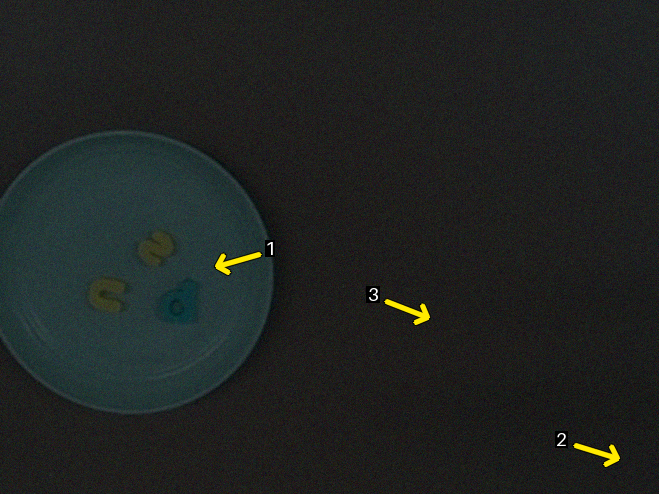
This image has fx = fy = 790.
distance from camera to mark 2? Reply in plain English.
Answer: Approximately 61.3 cm.
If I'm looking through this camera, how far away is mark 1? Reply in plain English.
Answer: About 55.7 cm from the camera.
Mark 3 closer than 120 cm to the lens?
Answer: Yes.
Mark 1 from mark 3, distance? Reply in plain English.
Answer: My estimate is 15.7 cm.
